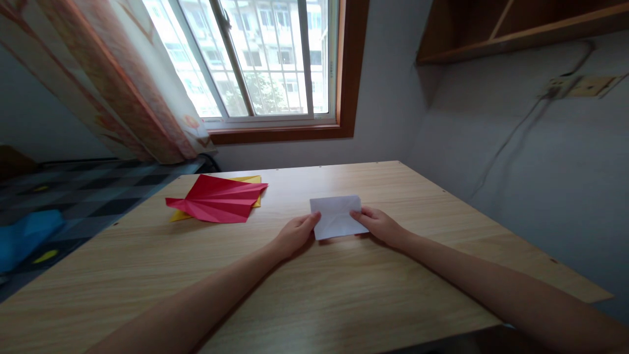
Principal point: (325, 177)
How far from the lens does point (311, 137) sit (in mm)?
1127

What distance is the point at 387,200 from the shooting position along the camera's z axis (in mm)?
432

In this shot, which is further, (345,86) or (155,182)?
(345,86)

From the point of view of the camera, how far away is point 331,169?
24.63 inches

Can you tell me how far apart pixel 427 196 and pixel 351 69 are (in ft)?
3.11

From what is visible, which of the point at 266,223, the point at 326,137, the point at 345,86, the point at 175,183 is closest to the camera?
the point at 266,223

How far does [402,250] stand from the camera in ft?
0.94

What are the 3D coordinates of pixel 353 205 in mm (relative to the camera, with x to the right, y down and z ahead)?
(59, 79, 330)

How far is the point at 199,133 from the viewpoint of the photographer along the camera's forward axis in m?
0.90

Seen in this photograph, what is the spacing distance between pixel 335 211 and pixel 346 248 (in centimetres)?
9.9

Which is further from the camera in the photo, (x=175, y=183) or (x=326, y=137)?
(x=326, y=137)

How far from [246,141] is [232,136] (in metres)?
0.09

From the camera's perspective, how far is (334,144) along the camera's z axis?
3.861ft

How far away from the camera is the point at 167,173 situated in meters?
0.81

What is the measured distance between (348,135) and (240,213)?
97.9 centimetres

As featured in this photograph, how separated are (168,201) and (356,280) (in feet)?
1.52

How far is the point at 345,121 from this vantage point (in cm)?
105.4

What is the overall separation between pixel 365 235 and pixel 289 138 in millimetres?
995

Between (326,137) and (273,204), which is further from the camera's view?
(326,137)

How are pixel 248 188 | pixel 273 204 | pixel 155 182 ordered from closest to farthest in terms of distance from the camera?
pixel 273 204 → pixel 248 188 → pixel 155 182

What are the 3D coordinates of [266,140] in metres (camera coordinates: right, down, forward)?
(-0.410, -0.342, 1.085)

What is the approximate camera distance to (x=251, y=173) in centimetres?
61.5

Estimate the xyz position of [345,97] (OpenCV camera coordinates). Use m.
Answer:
(0.118, -0.643, 0.944)
